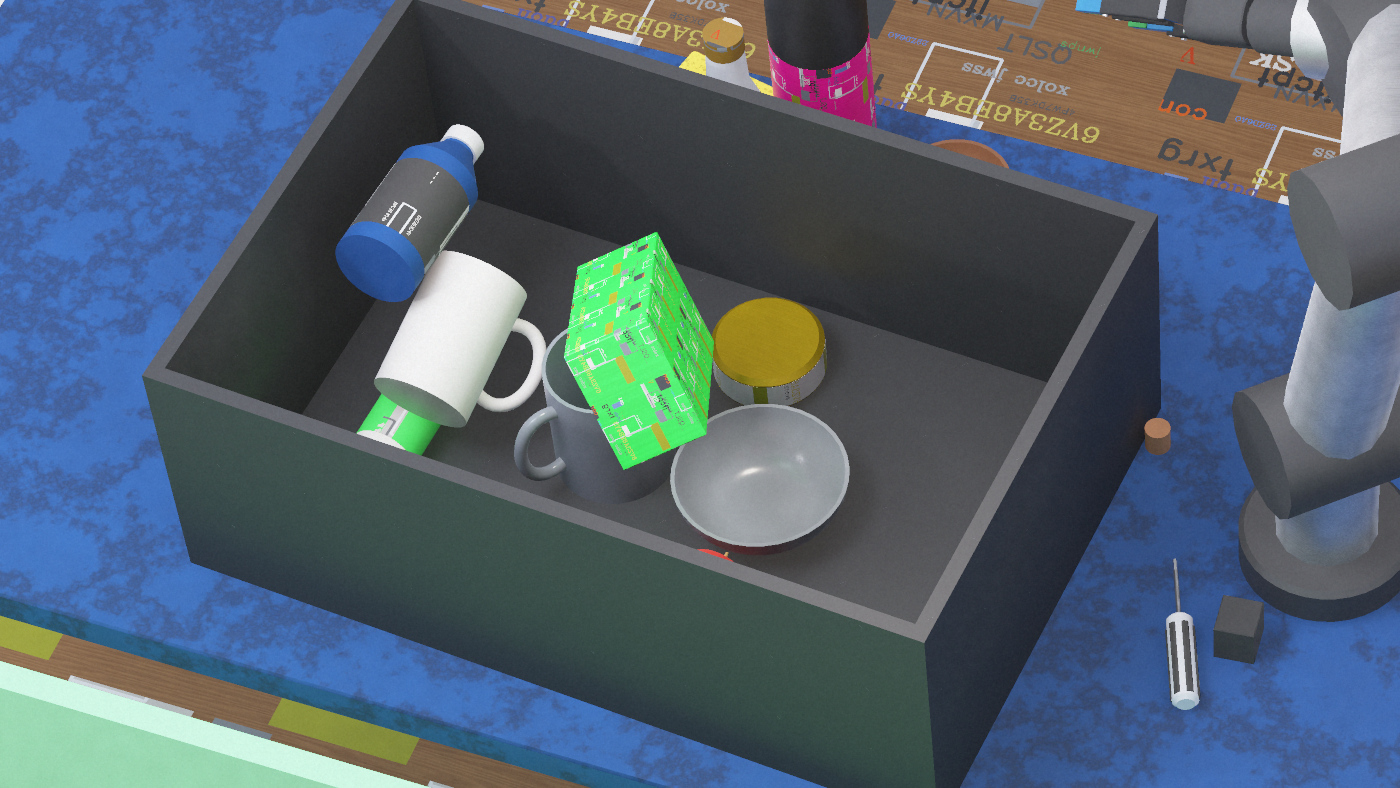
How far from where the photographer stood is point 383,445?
11.831 ft

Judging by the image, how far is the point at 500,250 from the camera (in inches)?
157.17

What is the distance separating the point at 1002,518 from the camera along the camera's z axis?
3.549 metres

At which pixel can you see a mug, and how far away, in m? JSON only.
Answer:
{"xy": [457, 342], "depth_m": 3.784}

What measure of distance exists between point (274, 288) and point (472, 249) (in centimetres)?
24.4

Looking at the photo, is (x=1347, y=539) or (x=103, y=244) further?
(x=103, y=244)

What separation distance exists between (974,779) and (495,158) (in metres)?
0.647

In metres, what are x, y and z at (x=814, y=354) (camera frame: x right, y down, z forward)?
(0.084, -0.029, 3.860)

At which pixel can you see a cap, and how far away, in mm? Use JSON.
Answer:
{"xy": [1157, 436], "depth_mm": 3810}

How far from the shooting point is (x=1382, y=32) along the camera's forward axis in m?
3.547

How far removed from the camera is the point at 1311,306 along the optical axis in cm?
346.0

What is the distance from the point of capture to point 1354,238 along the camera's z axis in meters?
3.289

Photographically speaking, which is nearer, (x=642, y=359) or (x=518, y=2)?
(x=642, y=359)

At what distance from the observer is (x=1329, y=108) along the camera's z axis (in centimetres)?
509.0

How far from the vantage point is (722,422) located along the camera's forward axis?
3824mm

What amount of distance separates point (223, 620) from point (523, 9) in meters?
1.567

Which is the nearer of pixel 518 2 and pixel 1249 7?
pixel 1249 7

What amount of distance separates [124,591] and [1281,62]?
1708 mm

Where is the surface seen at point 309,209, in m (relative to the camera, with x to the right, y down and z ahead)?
(-0.284, -0.134, 3.808)
